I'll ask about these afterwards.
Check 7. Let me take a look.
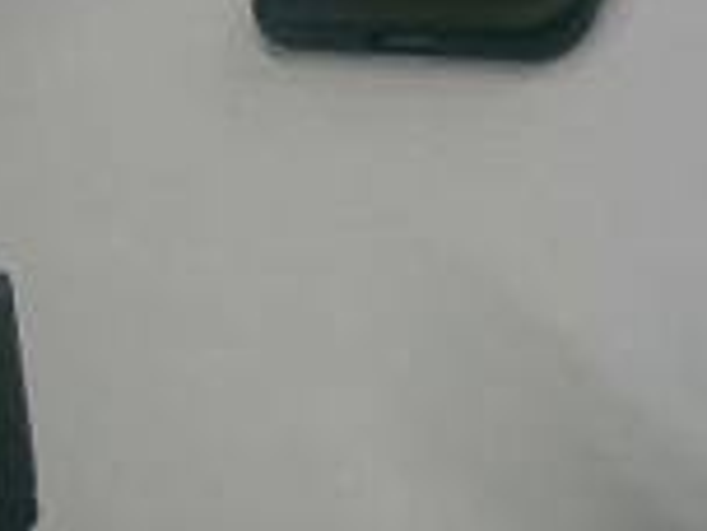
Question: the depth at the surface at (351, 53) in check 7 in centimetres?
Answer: 22.4 cm

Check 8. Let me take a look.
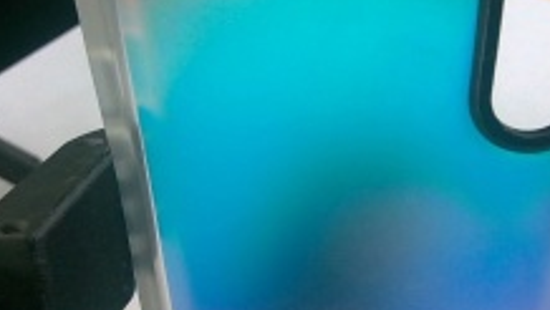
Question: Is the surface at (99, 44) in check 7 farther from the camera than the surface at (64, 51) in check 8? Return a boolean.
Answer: false

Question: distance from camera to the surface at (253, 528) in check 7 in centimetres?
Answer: 16.8 cm

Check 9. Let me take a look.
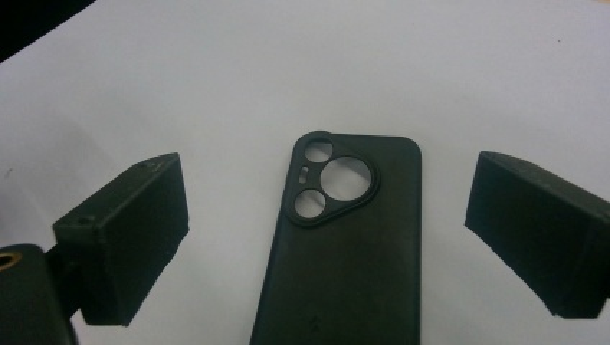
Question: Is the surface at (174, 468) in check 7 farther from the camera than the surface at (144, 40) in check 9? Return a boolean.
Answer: false

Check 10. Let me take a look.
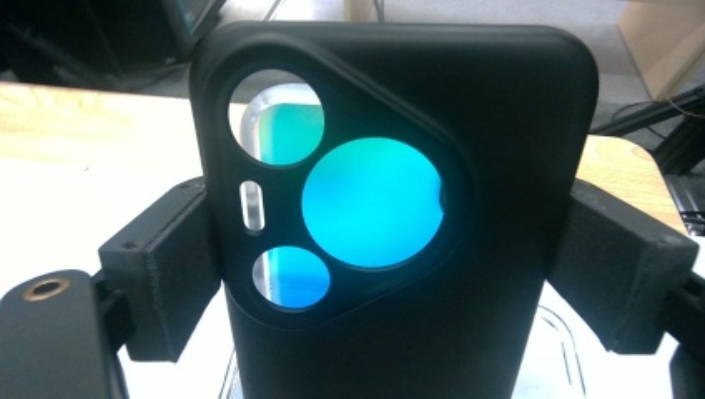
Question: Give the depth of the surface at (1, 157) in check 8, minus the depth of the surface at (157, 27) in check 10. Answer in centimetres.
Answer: -92.8 cm

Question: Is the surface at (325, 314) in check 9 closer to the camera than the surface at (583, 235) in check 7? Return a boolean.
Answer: true

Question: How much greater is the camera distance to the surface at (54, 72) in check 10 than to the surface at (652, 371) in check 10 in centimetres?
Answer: 105.0 cm

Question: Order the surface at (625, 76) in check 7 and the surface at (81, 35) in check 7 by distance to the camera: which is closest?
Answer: the surface at (625, 76) in check 7

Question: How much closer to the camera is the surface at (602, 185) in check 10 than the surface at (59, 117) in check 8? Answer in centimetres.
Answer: 20.5 cm

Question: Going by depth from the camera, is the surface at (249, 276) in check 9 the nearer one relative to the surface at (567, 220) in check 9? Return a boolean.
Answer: false

